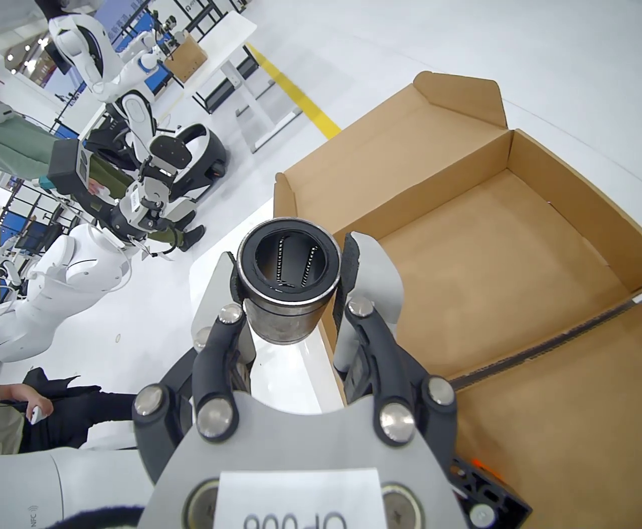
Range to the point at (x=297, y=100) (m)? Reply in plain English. Somewhere near 1.785 meters.
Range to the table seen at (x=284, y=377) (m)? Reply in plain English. Somewhere near 0.368 meters.
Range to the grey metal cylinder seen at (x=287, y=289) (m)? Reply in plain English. Somewhere near 0.106 meters.
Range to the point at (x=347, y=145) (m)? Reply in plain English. Somewhere near 0.478 meters.
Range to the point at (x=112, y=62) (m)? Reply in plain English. Somewhere near 1.307 meters.
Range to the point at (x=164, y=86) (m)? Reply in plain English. Somewhere near 3.696 meters.
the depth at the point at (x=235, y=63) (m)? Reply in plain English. Around 2.762 meters.
